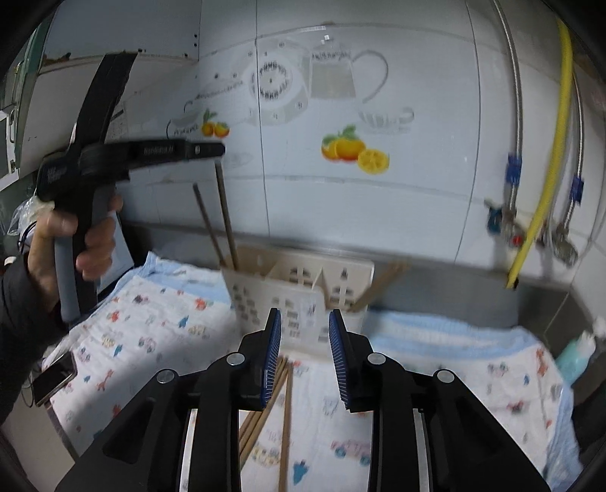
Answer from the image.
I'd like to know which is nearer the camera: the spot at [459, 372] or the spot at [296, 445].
The spot at [296, 445].
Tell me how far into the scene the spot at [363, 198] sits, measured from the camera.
~33.5 centimeters.
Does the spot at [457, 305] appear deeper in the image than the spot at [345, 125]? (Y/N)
Y.
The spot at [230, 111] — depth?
~32.5 centimeters.
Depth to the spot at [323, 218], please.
~37.5 centimeters.
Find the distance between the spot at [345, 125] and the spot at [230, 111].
~19.6 centimeters.
